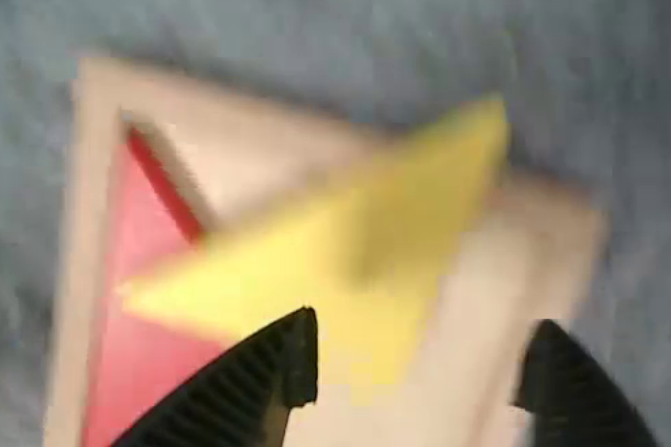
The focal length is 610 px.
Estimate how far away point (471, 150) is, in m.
0.141
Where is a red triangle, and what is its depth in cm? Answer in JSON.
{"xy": [142, 360], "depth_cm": 16.3}
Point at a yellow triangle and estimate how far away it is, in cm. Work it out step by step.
Position in the image: (360, 248)
Opposite edges: (307, 194), (400, 376)
Apparent span = √((400 − 307)² + (376 − 194)²) = 204 px
Real span ≈ 5.5 cm
Depth = focal length × real span ÷ apparent span = 610 × 5.5 ÷ 204 = 16.4 cm
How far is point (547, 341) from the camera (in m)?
0.115
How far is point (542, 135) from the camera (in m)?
0.150
